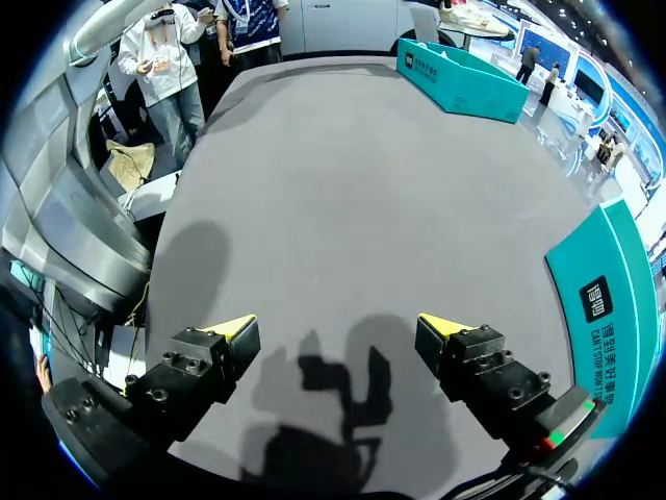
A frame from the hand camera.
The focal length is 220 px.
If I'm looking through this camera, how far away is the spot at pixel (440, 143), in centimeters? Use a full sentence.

Looking through the camera, the spot at pixel (440, 143) is about 36.8 centimeters away.

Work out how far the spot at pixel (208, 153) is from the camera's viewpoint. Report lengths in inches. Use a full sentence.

The camera sees the spot at pixel (208, 153) at a depth of 14.9 inches.

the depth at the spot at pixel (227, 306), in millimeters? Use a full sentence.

The z-distance from the camera to the spot at pixel (227, 306) is 226 millimeters.

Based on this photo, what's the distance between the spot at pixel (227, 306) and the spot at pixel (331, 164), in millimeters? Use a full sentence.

The real-world distance between the spot at pixel (227, 306) and the spot at pixel (331, 164) is approximately 256 millimeters.

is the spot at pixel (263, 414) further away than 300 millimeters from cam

No.

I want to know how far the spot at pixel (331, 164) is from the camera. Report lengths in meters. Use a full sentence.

The distance from the camera to the spot at pixel (331, 164) is 0.336 meters.

